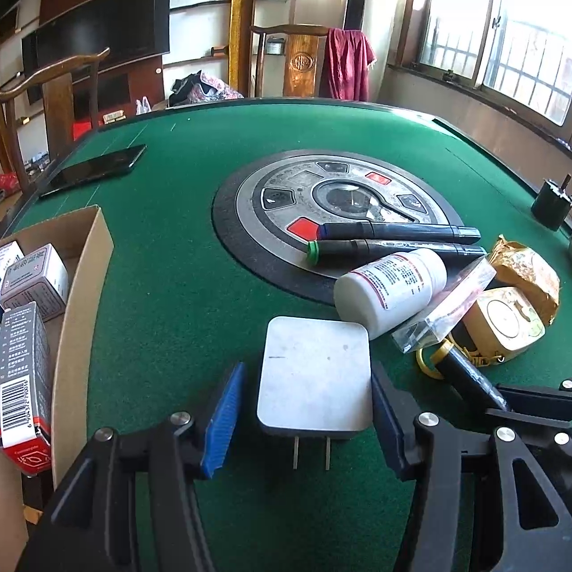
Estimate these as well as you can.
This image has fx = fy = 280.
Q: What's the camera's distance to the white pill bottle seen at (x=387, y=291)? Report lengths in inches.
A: 5 in
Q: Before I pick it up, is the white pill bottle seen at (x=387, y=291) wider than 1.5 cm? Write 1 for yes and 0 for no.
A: 1
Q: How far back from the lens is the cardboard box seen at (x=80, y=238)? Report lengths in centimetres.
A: 15 cm
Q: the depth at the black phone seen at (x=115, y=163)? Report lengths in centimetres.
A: 24 cm
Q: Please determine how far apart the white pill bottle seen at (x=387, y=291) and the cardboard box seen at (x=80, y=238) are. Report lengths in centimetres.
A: 20 cm
